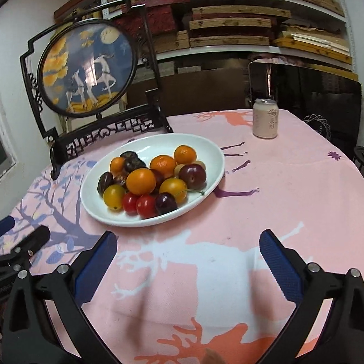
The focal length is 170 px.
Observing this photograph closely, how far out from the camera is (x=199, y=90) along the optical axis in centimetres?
102.6

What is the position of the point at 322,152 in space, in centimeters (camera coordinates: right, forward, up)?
(30.1, 27.5, 6.5)

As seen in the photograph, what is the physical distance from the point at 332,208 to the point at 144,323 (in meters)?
0.28

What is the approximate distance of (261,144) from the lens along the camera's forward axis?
13.74 inches

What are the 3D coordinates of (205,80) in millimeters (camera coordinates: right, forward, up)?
(148, 982, 666)

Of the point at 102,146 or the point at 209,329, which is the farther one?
the point at 102,146

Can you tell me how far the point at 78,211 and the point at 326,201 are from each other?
415 mm

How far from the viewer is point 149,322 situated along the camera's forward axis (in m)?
0.12

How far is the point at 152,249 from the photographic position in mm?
197

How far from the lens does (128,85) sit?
1.388ft

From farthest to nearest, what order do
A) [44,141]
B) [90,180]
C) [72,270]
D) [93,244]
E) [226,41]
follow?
1. [44,141]
2. [226,41]
3. [90,180]
4. [93,244]
5. [72,270]

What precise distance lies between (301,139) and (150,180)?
369 millimetres

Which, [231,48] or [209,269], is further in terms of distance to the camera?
[231,48]

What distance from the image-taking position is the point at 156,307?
0.14 metres

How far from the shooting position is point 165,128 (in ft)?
1.53

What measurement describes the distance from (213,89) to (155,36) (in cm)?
55.0

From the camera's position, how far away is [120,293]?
6.06 inches

